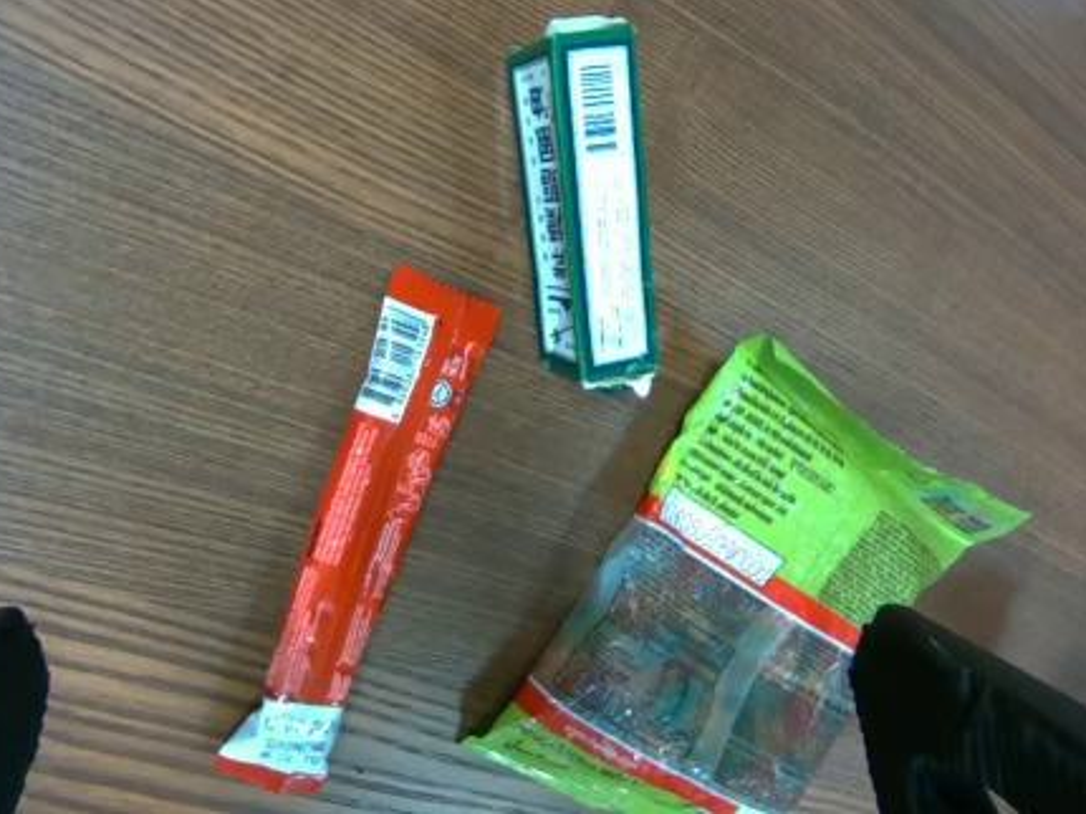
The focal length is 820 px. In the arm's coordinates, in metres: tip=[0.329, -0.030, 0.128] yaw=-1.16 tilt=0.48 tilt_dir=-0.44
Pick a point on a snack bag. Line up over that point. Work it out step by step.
Snack bag: pixel (680, 711)
Where the gripper would land: (264, 410)
Error right in the picture ≈ 0.130 m
Error up in the picture ≈ -0.107 m
Picture right, in the arm's axes = (cos(yaw), sin(yaw)) = (cos(-1.16), sin(-1.16)) = (0.399, -0.917)
Picture up, in the arm's axes = (-sin(yaw), cos(yaw)) = (0.917, 0.399)
Move = error right * picture right + error up * picture up = 0.130 * (0.399, -0.917) + (-0.107) * (0.917, 0.399) = (-0.046, -0.162) m
Goal = tip + move = (0.329, -0.030) + (-0.046, -0.162) = (0.283, -0.192) m
Distance to move = sqrt((-0.046)^2 + (-0.162)^2) = 0.168 m
Lined up to begin with (within 0.02 m)? 0.168 >= 0.02, so no
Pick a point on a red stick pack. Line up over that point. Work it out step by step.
Red stick pack: pixel (438, 322)
Where the gripper would land: (264, 410)
Error right in the picture ≈ 0.049 m
Error up in the picture ≈ 0.023 m
Picture right, in the arm's axes = (cos(yaw), sin(yaw)) = (cos(-1.16), sin(-1.16)) = (0.399, -0.917)
Picture up, in the arm's axes = (-sin(yaw), cos(yaw)) = (0.917, 0.399)
Move = error right * picture right + error up * picture up = 0.049 * (0.399, -0.917) + 0.023 * (0.917, 0.399) = (0.041, -0.036) m
Goal = tip + move = (0.329, -0.030) + (0.041, -0.036) = (0.370, -0.066) m
Distance to move = sqrt(0.041^2 + (-0.036)^2) = 0.055 m
Lined up to begin with (within 0.02 m)? 0.055 >= 0.02, so no
